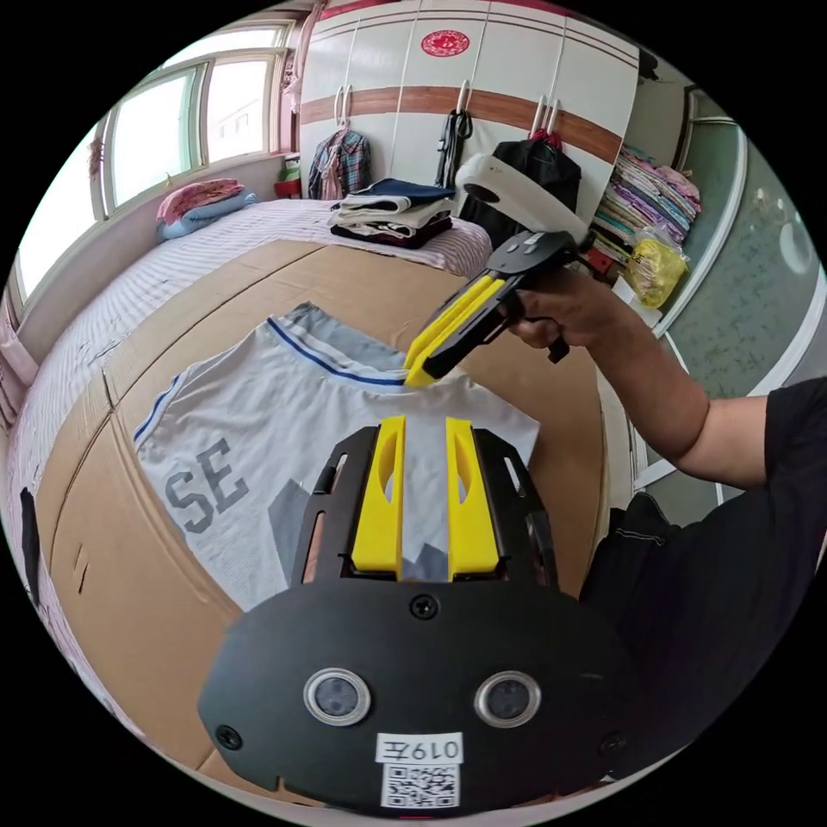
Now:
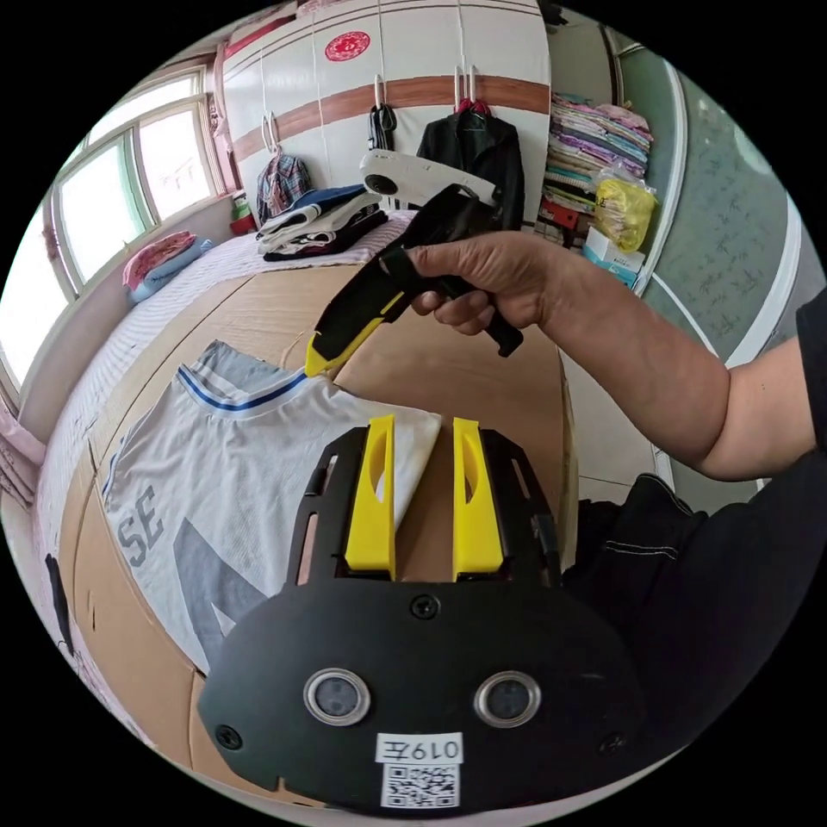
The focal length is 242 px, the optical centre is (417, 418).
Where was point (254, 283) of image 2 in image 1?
[328, 254]
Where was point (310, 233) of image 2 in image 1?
[392, 222]
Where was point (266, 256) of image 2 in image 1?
[333, 228]
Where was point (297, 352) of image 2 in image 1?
[408, 341]
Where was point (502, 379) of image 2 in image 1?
[568, 406]
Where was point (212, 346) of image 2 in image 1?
[303, 307]
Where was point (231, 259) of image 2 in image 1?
[284, 220]
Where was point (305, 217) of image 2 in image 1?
[395, 206]
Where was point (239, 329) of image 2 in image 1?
[327, 297]
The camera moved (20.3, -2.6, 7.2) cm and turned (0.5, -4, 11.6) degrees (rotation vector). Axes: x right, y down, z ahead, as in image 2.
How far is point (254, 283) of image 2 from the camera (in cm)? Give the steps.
In image 1: (328, 254)
Lens distortion: too large to triangulate
Depth ≈ 64.5 cm
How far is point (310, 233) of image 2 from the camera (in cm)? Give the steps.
In image 1: (392, 222)
Lens distortion: too large to triangulate
Depth ≈ 67.5 cm
